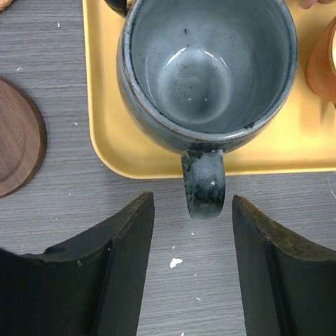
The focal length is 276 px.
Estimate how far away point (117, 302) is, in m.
0.082
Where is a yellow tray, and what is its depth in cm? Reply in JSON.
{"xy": [252, 158], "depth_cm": 21.6}
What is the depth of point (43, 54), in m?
0.195
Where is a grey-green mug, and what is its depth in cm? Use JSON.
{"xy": [207, 70], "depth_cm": 19.0}
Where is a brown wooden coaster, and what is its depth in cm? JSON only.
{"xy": [3, 136], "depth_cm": 19.2}
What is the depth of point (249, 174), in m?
0.220
